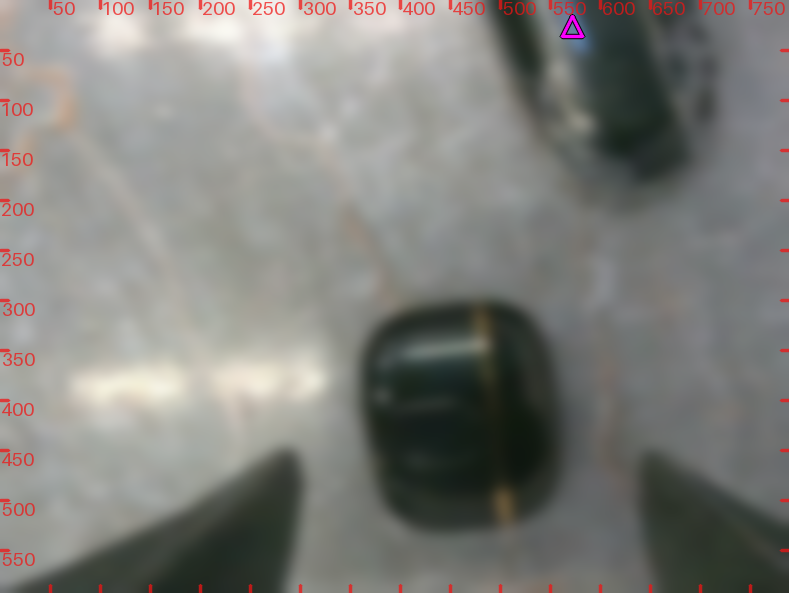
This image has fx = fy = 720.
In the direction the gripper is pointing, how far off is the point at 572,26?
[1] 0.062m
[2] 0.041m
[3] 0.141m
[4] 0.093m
[1]
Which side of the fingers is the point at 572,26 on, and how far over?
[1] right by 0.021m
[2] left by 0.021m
[1]
